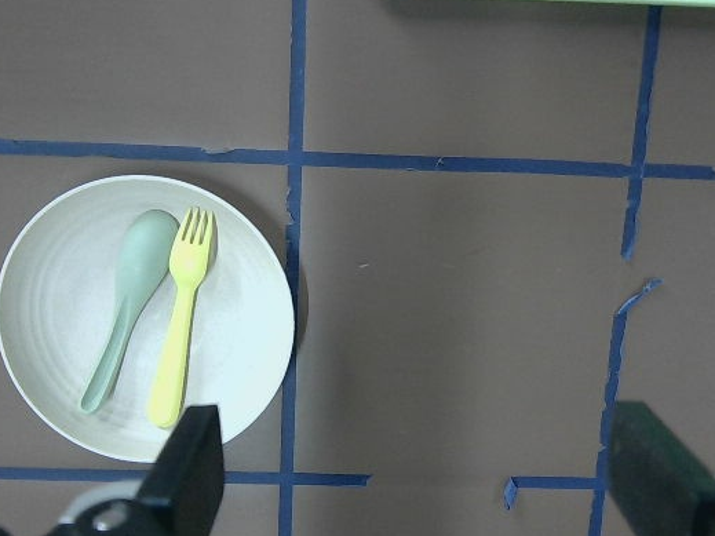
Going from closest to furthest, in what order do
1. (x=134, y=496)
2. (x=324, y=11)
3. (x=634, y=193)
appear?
(x=134, y=496) < (x=324, y=11) < (x=634, y=193)

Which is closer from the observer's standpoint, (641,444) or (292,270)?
(641,444)

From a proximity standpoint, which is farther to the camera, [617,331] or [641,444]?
[617,331]

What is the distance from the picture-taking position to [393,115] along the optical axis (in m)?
0.440

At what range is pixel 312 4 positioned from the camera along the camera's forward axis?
0.425m

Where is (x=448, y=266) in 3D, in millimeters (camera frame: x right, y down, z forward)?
(65, -1, 460)

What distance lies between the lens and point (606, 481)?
50.6cm

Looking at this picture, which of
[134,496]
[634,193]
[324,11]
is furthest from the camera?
[634,193]

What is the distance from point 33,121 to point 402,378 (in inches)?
12.25

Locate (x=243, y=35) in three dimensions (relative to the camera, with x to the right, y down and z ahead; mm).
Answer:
(-76, -155, 427)

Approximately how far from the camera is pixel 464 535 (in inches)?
19.63

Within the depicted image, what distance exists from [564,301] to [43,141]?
0.381 meters

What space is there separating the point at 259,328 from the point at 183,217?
94 millimetres

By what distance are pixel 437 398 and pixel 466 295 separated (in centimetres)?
8.1

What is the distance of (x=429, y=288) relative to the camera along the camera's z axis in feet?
1.519

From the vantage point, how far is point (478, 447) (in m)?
0.486

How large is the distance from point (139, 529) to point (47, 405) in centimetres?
40.1

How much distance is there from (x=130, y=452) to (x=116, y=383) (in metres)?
0.050

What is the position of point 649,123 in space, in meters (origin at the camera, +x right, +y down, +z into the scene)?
(0.204, -0.101, 0.446)

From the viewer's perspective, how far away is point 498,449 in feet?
1.598

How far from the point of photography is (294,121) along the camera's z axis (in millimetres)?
439

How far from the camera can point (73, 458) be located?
1.581 ft

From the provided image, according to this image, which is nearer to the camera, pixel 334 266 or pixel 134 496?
pixel 134 496
